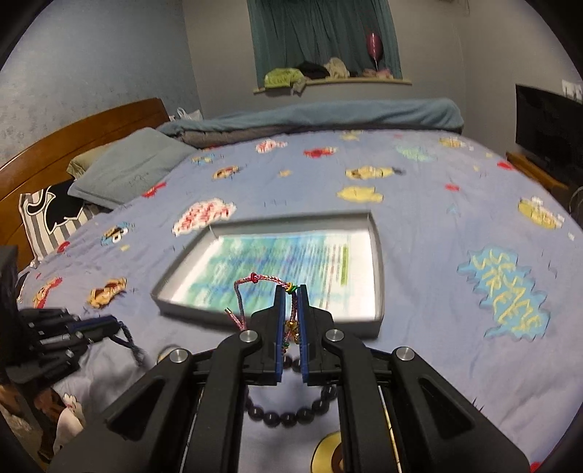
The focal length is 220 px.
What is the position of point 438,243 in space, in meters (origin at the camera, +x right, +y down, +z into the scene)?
(0.222, 0.008, 0.280)

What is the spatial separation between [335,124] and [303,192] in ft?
2.441

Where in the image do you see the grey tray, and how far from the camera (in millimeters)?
[379,255], 247 millimeters

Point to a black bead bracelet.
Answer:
[287,417]

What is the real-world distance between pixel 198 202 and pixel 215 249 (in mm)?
261

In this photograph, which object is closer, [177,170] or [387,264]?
[387,264]

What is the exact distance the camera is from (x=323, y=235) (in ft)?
1.156

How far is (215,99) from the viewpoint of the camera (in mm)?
2038

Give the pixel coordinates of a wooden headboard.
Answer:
[72, 135]

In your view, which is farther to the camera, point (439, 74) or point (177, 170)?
point (439, 74)

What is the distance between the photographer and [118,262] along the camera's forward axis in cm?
40.7

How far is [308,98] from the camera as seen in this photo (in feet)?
6.387

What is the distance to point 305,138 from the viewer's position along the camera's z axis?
3.220 ft

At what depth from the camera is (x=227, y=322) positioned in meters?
0.232

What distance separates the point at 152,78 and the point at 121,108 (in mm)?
540

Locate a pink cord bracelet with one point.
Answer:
(251, 282)

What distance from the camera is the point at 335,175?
563mm

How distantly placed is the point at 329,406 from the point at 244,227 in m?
0.313

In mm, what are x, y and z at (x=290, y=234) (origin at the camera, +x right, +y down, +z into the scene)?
(3, -7, 374)

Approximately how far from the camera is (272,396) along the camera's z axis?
16.7 cm

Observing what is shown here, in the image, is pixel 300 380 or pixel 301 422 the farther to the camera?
pixel 300 380
